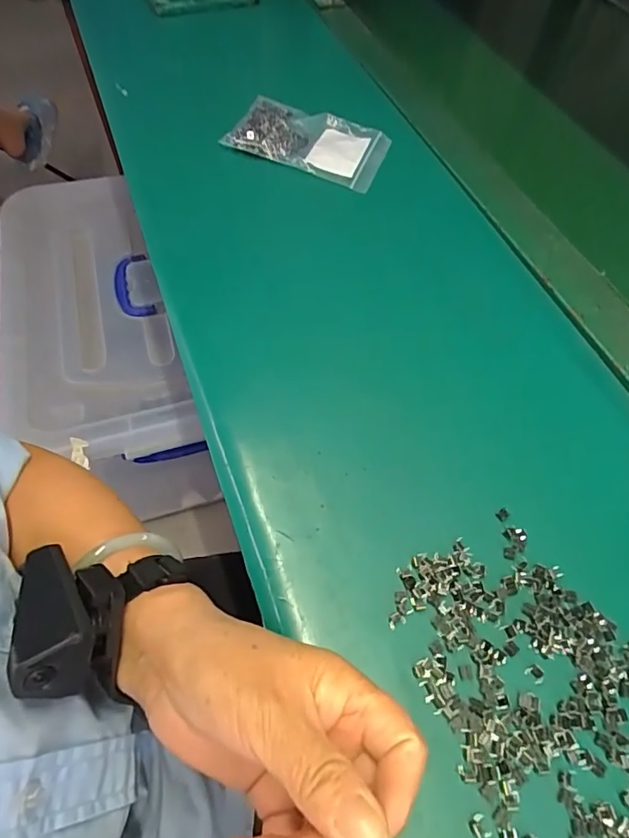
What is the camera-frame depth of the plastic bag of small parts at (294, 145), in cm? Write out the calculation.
Edge pixels: (241, 118), (381, 165)
Actual size across the line of sight ~ 14.9 cm
Apparent size = sqrt((381 - 241)**2 + (165 - 118)**2) = 148 px
Focal length ~ 500 px
Depth = focal length * actual size / apparent size = 500 * 14.9 / 148 = 50.3 cm
